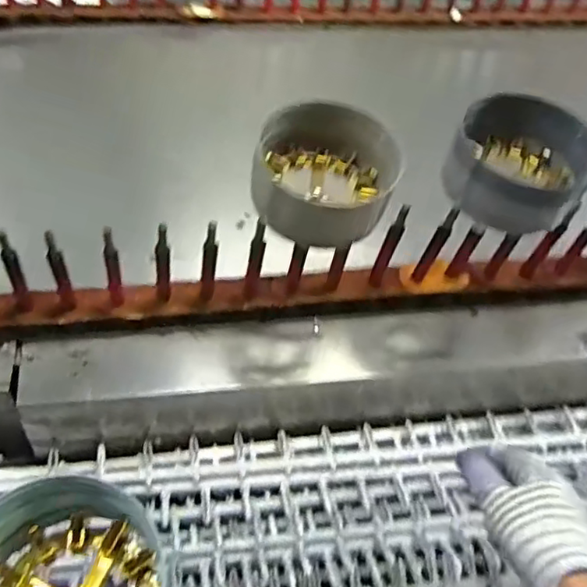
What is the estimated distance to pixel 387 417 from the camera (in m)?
0.808

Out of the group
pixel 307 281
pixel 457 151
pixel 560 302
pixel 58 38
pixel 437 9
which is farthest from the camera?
pixel 437 9

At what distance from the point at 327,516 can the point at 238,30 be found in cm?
90.5

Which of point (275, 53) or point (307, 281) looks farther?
point (275, 53)

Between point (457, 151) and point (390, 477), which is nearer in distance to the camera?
point (457, 151)

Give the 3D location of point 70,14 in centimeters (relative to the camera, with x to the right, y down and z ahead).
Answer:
(-40.7, -50.9, 106.6)

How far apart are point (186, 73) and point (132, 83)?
0.363 ft

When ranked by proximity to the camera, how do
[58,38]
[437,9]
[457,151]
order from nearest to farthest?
[457,151]
[58,38]
[437,9]

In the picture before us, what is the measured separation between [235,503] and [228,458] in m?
0.054

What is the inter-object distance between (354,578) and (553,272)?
0.456 m

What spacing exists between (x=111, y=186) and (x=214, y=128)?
253 mm

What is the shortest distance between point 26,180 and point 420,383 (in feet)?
2.742

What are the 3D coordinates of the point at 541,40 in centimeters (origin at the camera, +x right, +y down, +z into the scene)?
(47.7, -49.2, 122.2)

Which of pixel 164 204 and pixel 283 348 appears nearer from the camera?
pixel 283 348

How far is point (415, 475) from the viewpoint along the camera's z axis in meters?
0.766

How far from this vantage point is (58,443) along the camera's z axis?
72.1cm

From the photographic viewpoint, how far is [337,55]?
123.9cm

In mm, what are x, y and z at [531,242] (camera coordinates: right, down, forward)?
(284, -62, 762)

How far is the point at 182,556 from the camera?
26.07 inches

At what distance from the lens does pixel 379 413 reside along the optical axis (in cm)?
80.4

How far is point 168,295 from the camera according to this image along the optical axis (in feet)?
2.341

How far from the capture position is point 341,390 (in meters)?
0.806

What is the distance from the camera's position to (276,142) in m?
0.596
